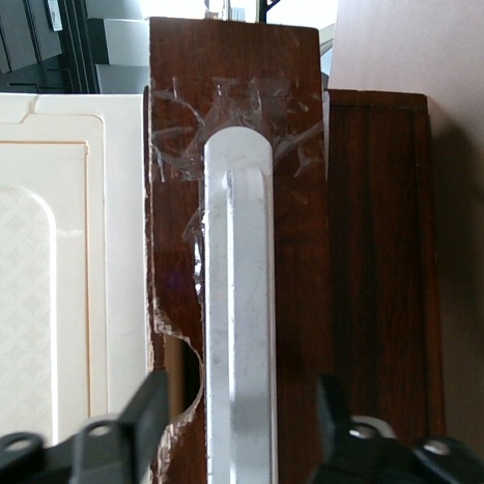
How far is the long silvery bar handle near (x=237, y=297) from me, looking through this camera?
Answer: approx. 0.144 m
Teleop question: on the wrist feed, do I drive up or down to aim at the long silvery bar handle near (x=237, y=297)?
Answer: up
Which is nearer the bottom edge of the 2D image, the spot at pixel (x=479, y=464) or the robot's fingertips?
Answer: the spot at pixel (x=479, y=464)
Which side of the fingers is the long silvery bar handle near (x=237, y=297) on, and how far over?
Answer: 0.002 m right
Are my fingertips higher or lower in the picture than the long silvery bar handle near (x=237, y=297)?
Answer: lower
